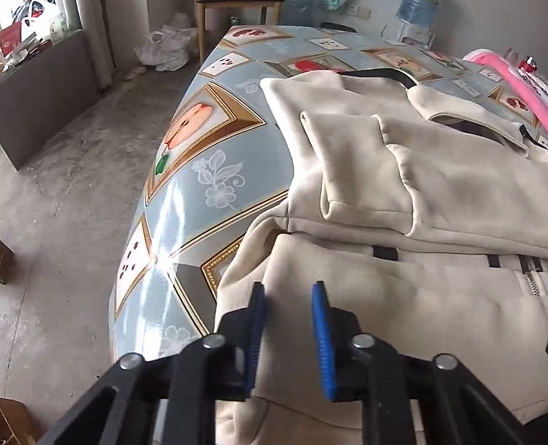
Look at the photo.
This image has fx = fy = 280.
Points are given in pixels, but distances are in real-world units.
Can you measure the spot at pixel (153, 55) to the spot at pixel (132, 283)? Around 146.1 cm.
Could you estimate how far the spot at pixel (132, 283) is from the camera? Around 17.2 cm.
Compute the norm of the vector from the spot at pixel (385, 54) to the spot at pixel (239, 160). Around 40.3 cm.
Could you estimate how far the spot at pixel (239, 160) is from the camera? Around 21.2 cm.
